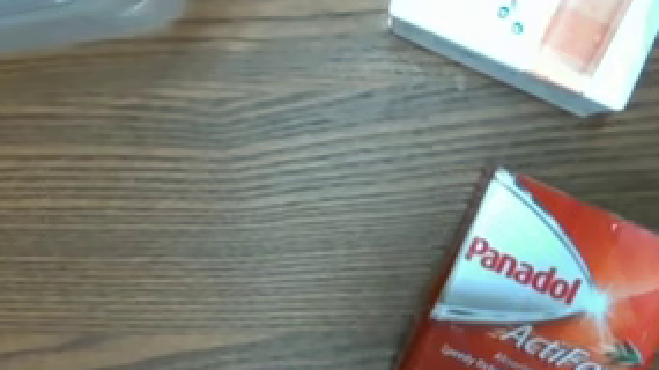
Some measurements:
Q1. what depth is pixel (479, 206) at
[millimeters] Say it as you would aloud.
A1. two hundred forty-five millimetres

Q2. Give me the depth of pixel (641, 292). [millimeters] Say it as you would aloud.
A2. two hundred thirty-nine millimetres

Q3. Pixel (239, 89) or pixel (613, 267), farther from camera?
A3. pixel (239, 89)

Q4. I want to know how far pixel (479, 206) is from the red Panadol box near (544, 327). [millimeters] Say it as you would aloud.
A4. forty-four millimetres

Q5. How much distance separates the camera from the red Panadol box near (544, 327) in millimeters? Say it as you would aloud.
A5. two hundred forty-three millimetres

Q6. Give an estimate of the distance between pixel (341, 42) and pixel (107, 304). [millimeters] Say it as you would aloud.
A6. one hundred thirty-seven millimetres

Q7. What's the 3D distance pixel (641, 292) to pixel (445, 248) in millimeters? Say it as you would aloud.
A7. sixty-eight millimetres

